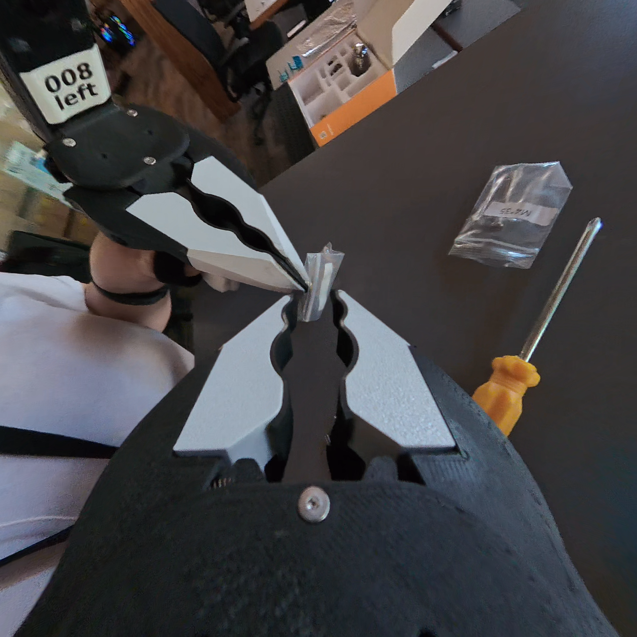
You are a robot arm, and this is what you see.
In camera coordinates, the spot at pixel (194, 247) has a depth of 0.139 meters.
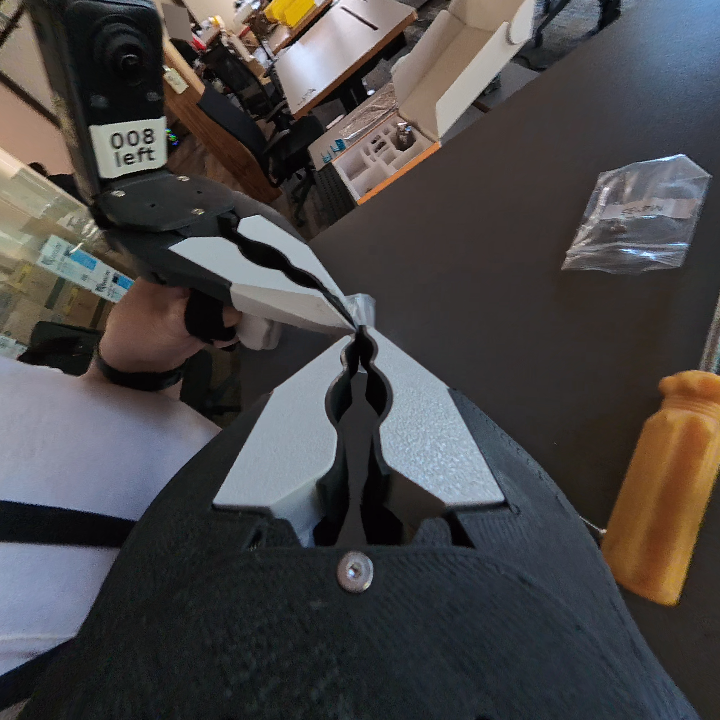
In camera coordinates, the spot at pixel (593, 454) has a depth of 0.111 meters.
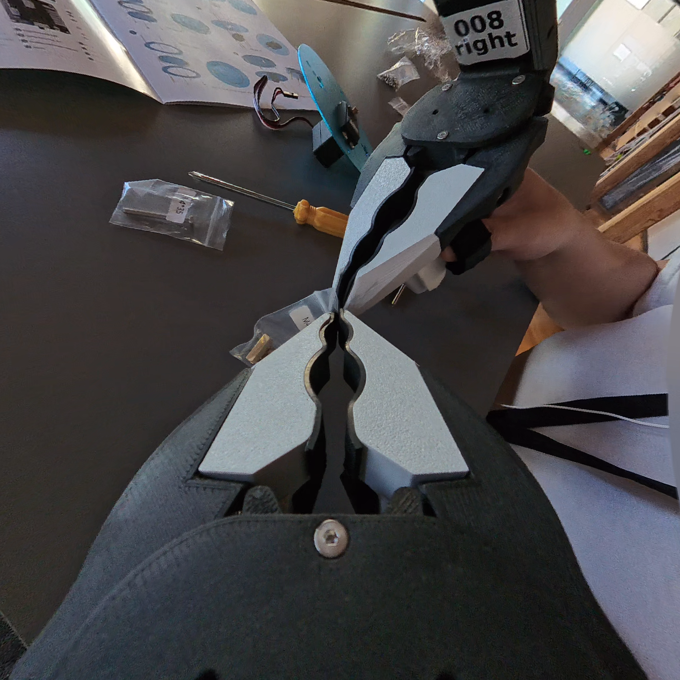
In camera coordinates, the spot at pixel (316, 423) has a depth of 0.076 meters.
